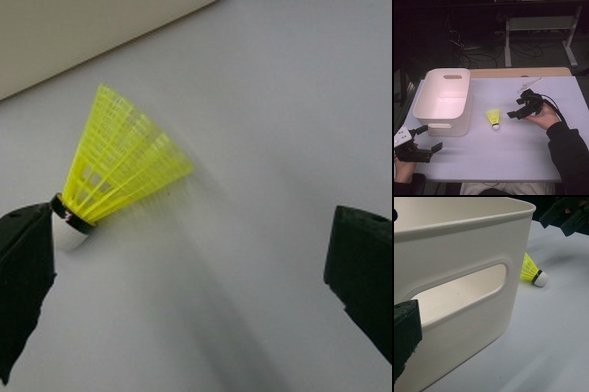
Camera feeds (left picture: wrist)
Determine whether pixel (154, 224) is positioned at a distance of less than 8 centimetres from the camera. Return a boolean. false
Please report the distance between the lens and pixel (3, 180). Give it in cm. Roughly 20.8 centimetres from the viewpoint.
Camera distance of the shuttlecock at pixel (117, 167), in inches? 6.4 inches from the camera.
